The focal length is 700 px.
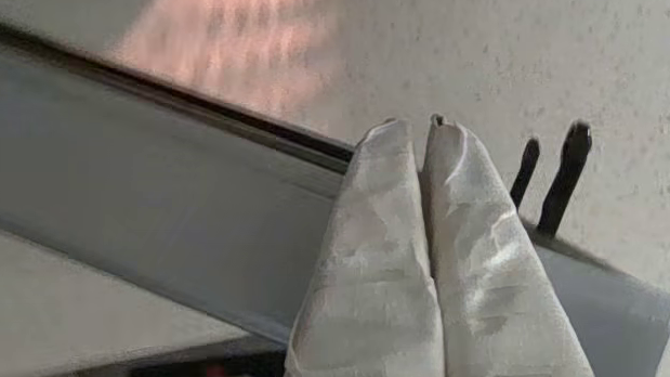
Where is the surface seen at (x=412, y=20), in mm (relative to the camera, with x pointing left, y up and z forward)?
(-44, 93, 385)

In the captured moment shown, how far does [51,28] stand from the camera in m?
0.430

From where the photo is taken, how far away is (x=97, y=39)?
424mm

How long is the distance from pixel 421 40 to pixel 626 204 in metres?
0.142

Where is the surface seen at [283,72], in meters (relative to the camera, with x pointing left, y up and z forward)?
(0.029, 0.066, 0.400)

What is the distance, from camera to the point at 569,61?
14.64 inches

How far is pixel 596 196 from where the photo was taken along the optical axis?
1.224 ft

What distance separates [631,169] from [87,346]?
32.9 cm

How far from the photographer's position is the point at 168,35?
0.415 metres

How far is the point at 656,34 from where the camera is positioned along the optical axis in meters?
0.363

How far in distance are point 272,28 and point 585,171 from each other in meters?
0.192

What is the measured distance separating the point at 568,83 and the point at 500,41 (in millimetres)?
43

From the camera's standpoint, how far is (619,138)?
369mm

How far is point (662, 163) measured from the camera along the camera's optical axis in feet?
1.201

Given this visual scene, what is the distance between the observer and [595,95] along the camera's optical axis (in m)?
0.370

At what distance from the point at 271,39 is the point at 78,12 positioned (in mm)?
124

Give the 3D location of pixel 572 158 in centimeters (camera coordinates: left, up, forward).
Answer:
(-12.9, 1.6, 37.5)
